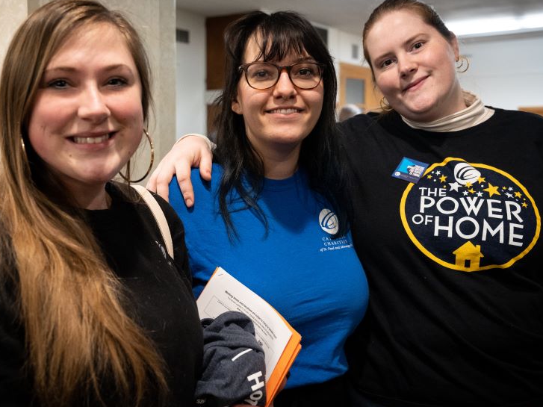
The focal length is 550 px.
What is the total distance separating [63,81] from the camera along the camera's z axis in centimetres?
88

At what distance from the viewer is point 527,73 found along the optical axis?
10.7 m

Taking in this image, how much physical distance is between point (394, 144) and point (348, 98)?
692 centimetres

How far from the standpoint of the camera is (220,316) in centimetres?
118

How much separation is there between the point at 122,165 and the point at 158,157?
109 centimetres

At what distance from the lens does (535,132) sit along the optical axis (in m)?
1.42

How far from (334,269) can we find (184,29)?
5685mm

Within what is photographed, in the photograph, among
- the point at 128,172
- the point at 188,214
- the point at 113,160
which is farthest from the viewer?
the point at 188,214

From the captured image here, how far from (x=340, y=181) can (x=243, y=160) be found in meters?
0.26

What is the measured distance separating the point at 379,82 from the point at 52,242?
97 centimetres

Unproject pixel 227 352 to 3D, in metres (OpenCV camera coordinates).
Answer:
(-0.09, 0.29, 1.08)

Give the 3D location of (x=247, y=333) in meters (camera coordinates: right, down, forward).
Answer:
(-0.05, 0.27, 1.14)

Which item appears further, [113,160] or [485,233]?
[485,233]

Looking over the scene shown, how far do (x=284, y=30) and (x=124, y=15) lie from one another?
1.49 feet

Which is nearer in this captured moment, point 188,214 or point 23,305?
point 23,305

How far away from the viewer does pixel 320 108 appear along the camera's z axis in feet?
4.63

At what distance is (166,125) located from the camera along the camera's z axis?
2.07 metres

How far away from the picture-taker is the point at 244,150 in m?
1.42

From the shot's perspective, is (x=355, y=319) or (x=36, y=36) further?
(x=355, y=319)

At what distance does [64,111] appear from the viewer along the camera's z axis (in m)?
0.86

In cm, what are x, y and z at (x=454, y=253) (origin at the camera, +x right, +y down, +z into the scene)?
(43, 12, 134)

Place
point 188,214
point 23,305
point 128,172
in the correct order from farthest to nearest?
point 188,214 > point 128,172 > point 23,305

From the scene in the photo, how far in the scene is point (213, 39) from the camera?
672 cm
